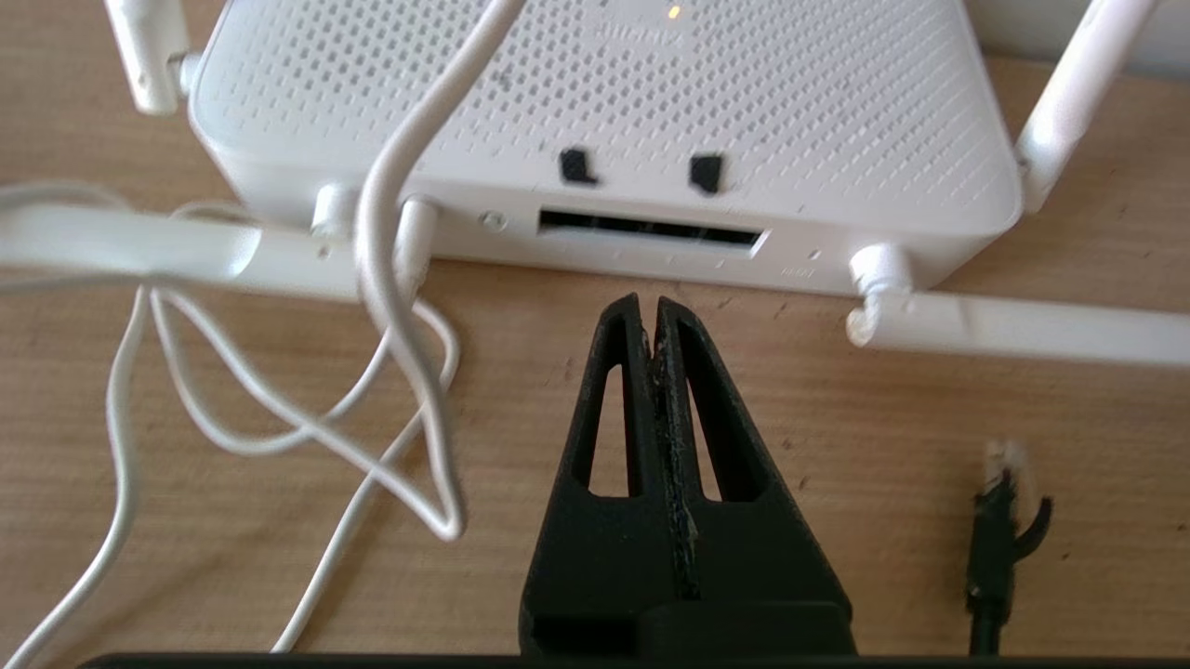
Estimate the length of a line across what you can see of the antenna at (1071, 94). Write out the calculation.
Actual size ≈ 1.3 cm
Edge pixels: (1049, 82), (1096, 108)
Size in pixels = √((1096 − 1049)² + (108 − 82)²) = 54 px
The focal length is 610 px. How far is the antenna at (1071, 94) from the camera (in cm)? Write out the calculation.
Depth = focal length × actual size ÷ size in pixels = 610 × 1.3 ÷ 54 = 14.7 cm
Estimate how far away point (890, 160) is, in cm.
15.5
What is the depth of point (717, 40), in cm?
16.5
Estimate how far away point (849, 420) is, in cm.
17.1
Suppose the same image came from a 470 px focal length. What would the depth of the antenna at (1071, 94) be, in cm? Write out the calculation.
Depth = focal length × actual size ÷ size in pixels = 470 × 1.3 ÷ 54 = 11.3 cm
